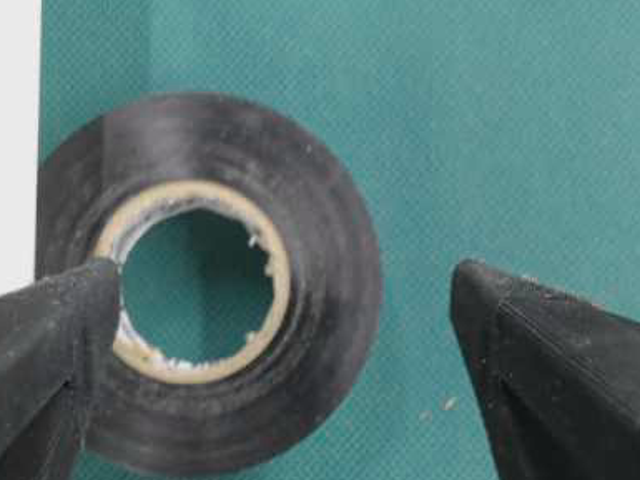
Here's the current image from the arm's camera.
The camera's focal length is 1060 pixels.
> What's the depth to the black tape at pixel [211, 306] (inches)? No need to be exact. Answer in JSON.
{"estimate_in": 8}
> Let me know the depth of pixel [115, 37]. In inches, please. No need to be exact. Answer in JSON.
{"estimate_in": 8}
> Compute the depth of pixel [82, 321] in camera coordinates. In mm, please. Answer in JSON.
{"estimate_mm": 134}
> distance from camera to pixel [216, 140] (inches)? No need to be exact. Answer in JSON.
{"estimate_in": 8}
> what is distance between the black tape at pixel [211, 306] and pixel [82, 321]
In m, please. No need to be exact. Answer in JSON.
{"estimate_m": 0.07}
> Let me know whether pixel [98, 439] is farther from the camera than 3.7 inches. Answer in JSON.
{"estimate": true}
